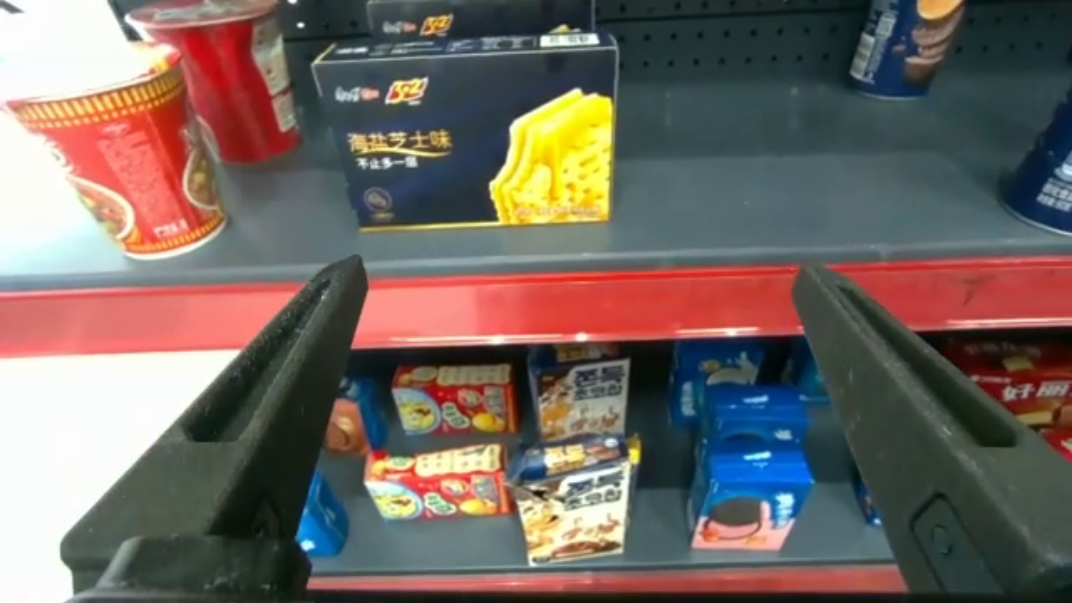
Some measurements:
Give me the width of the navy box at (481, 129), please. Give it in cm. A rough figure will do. 11 cm
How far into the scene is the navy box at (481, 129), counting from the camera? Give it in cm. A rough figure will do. 32 cm
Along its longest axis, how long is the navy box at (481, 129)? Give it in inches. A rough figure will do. 7 in
